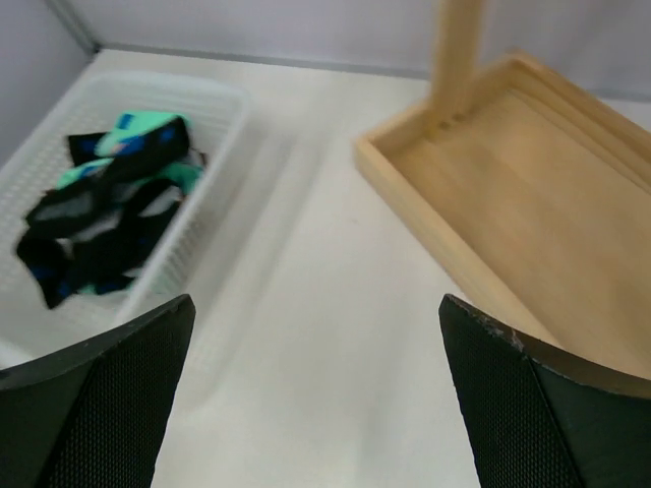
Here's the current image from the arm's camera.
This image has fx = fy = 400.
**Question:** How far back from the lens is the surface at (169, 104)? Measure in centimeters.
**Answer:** Depth: 50.1 centimeters.

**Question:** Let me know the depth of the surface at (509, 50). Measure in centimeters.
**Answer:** Somewhere near 47.2 centimeters.

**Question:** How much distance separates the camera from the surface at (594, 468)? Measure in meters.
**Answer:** It's 0.067 meters away.

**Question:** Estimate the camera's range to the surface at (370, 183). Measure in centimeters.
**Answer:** Its depth is about 47.6 centimeters.

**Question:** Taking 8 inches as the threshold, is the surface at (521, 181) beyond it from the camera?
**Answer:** Yes.

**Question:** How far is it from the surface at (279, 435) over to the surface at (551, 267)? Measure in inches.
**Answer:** That's roughly 12.1 inches.

